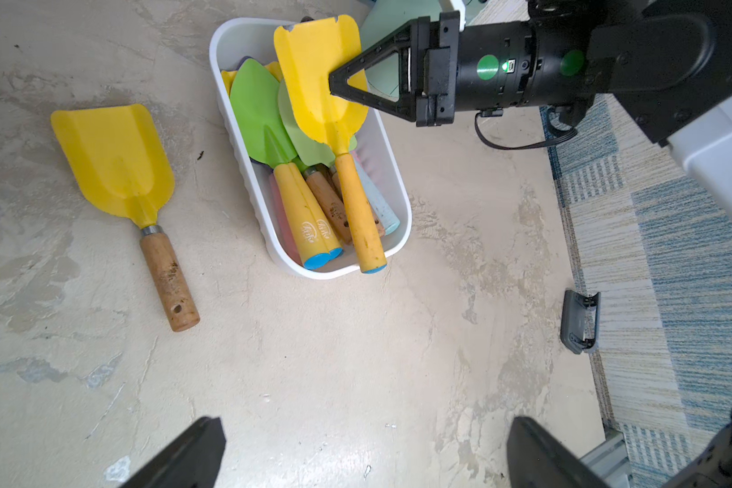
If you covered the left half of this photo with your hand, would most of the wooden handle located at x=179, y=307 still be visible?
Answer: no
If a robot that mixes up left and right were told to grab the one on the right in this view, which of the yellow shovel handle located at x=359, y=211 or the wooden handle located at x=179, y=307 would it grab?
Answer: the wooden handle
